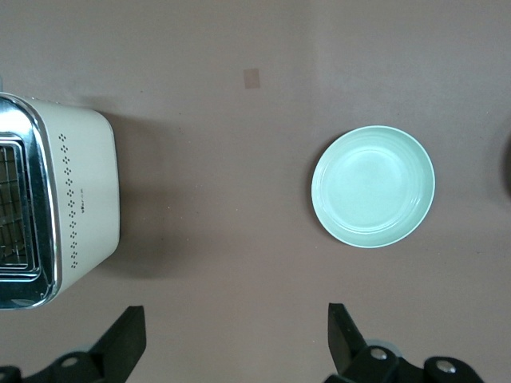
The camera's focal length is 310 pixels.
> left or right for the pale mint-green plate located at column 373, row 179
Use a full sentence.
In the photo, the pale mint-green plate located at column 373, row 179 is found to the right of the gripper.
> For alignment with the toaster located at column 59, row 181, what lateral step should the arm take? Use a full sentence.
I need to move sideways to line up with the toaster located at column 59, row 181, and the move is 21.8cm to the left.
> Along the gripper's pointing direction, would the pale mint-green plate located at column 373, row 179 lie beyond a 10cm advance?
Yes
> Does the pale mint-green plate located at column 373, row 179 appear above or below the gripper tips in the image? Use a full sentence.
In the image, the pale mint-green plate located at column 373, row 179 is above the gripper tips.
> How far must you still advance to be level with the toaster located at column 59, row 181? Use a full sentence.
Along the gripper's pointing direction, the toaster located at column 59, row 181 lies ahead of the fingertips by 19.3cm.
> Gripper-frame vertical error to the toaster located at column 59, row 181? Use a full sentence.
On the wrist cam picture, the toaster located at column 59, row 181 is away from where the fingers aim, vertically, by 6.1cm up.
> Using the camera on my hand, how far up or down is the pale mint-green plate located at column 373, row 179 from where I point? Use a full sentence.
In the end effector frame, the vertical misalignment between the approach axis and the pale mint-green plate located at column 373, row 179 is 5.8cm up.
